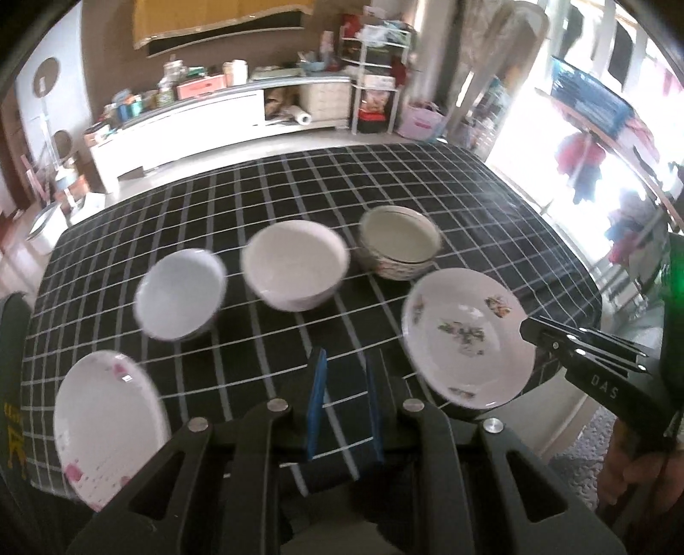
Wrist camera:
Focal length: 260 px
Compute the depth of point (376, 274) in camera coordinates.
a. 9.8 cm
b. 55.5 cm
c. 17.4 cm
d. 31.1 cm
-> d
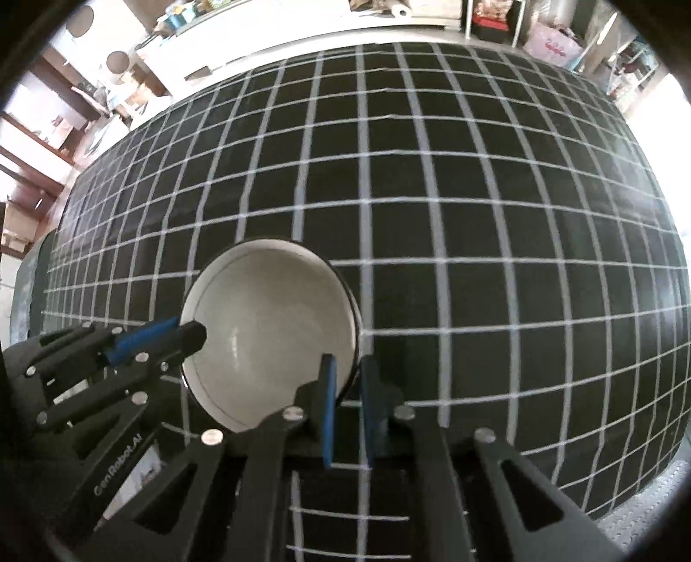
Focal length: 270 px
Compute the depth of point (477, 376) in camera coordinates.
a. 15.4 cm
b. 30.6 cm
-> a
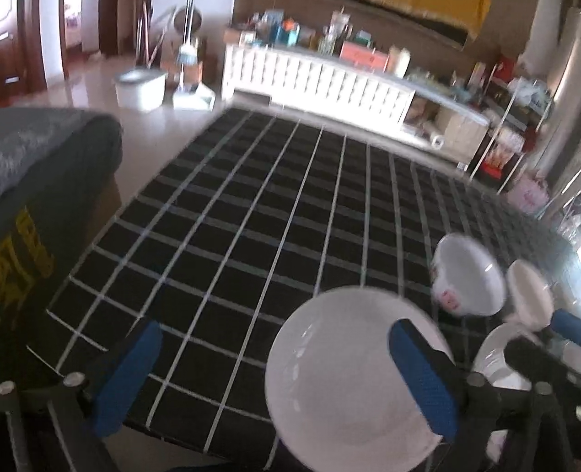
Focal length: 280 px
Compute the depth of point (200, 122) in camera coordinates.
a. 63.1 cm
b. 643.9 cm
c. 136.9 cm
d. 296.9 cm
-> c
